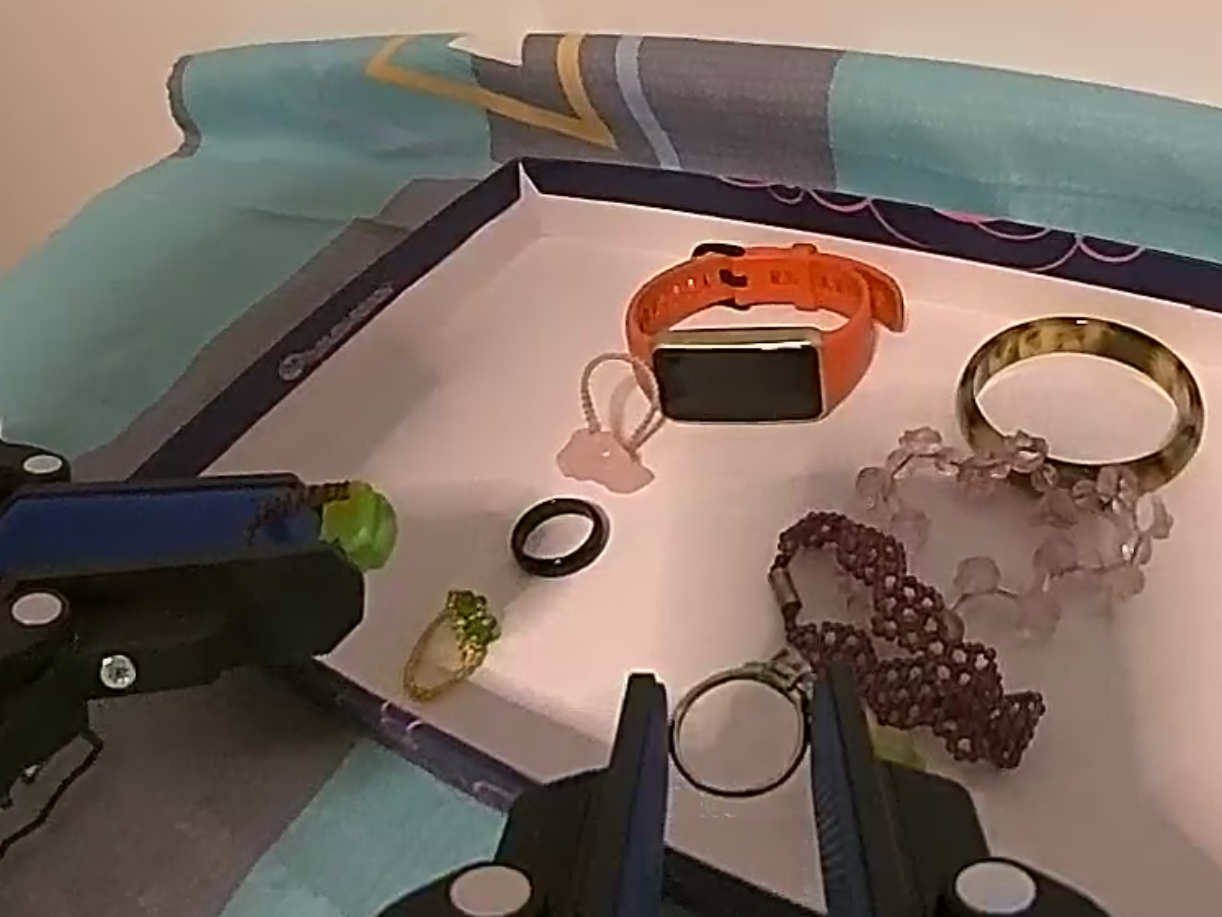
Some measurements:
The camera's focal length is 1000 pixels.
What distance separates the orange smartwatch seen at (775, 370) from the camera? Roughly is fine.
24 centimetres
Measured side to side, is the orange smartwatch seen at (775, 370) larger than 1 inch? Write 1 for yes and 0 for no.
1
